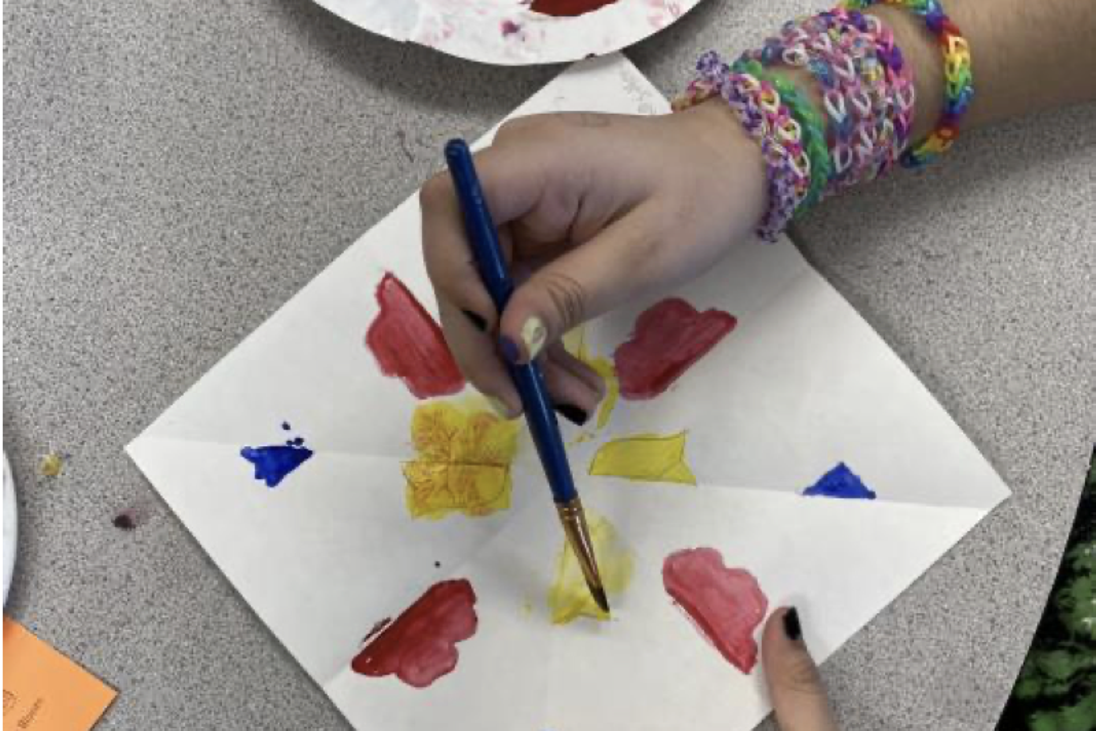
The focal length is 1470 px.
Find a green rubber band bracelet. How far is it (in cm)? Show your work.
Location: (804, 123)
Edge pixels: (755, 60), (825, 186)
Size in pixels = √((825 − 755)² + (186 − 60)²) = 144 px
True size ≈ 4.9 cm
Depth = focal length × true size ÷ size in pixels = 1470 × 4.9 ÷ 144 = 50.0 cm
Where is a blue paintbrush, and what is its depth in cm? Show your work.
Location: (524, 374)
Edge pixels: (454, 140), (602, 608)
Size in pixels = √((602 − 454)² + (608 − 140)²) = 491 px
True size ≈ 15.7 cm
Depth = focal length × true size ÷ size in pixels = 1470 × 15.7 ÷ 491 = 47.0 cm
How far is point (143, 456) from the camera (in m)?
0.519
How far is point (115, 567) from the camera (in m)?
0.517
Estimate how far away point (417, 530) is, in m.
0.516
